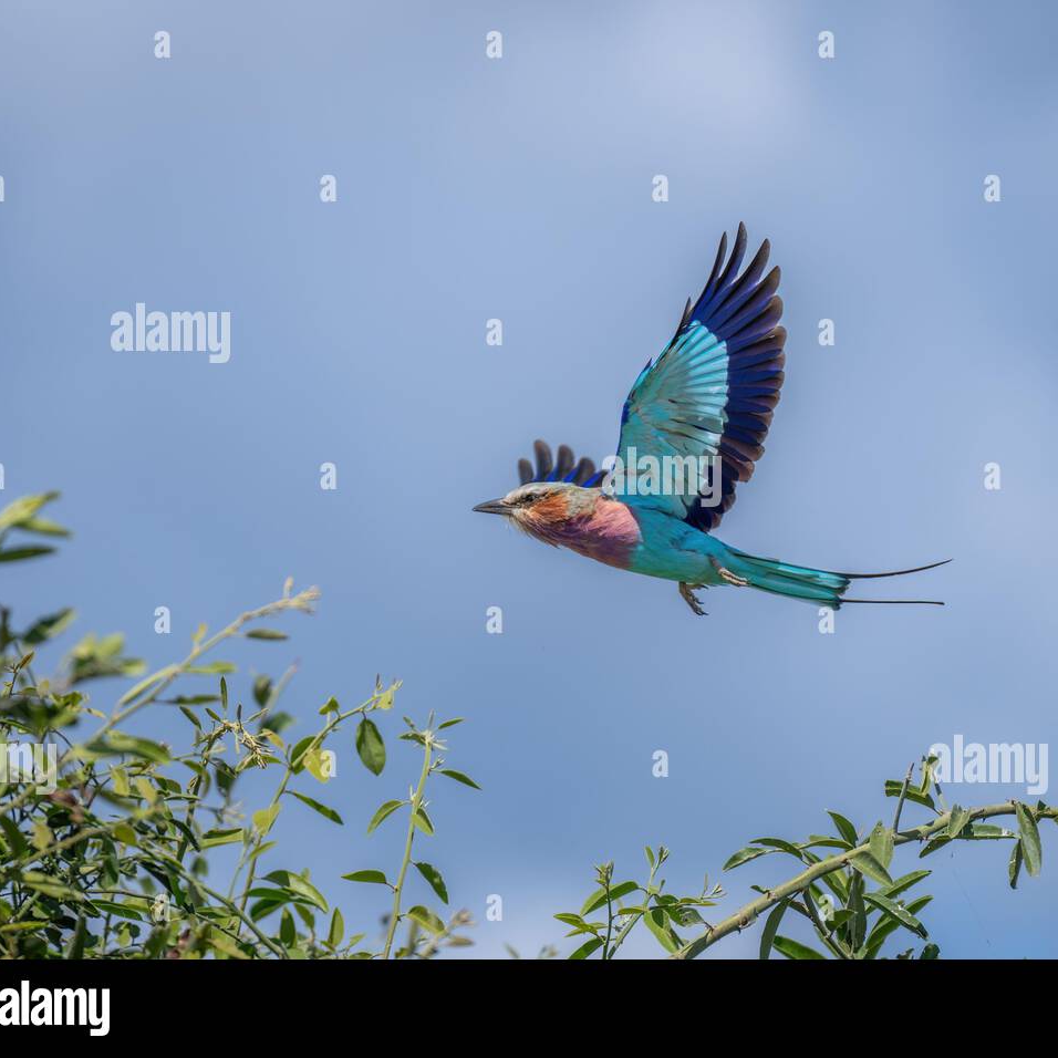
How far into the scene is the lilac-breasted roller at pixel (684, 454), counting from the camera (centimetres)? 149 centimeters.
